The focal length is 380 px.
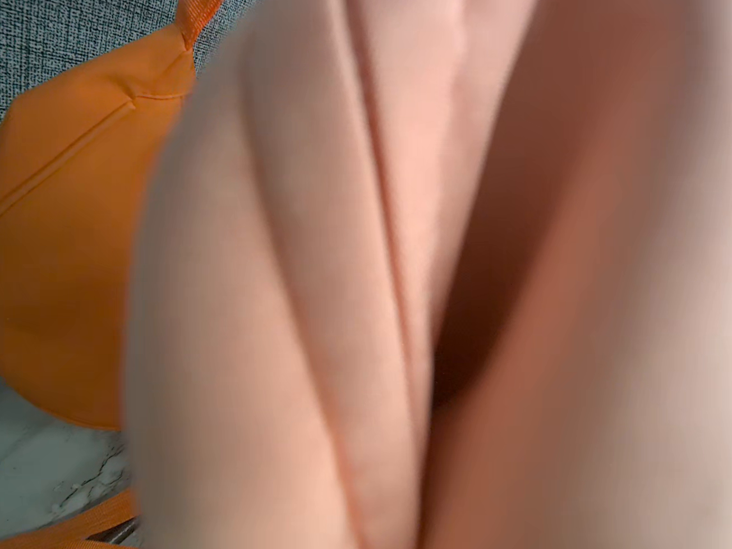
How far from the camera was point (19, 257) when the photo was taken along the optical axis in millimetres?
233

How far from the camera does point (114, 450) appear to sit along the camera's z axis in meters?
0.365

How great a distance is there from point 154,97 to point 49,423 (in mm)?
302

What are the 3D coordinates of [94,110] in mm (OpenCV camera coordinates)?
(-147, -84, 220)

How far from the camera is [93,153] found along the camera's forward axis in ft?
0.739

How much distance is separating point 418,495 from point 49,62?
0.626 meters

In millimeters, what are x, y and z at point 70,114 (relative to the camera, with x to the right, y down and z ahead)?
(-157, -80, 216)

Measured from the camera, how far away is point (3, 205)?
22.0cm

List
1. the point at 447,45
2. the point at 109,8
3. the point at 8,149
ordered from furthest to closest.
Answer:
1. the point at 109,8
2. the point at 8,149
3. the point at 447,45

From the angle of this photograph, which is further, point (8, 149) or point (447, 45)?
point (8, 149)

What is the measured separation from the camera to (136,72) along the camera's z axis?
0.734 feet

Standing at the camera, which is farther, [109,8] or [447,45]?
[109,8]

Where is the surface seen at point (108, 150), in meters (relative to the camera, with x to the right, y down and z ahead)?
(-0.146, -0.066, 0.228)

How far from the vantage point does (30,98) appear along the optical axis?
20.8 centimetres

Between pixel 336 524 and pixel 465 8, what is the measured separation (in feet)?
0.231

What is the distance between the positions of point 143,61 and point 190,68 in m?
0.023

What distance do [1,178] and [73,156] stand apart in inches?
1.39

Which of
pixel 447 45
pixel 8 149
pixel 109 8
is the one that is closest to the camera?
pixel 447 45

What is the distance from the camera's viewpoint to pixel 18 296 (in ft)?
0.796

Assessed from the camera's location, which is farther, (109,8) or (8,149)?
(109,8)

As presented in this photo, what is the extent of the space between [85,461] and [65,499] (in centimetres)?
3.2

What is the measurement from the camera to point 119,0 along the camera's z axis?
495 millimetres

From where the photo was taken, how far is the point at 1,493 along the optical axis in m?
0.309
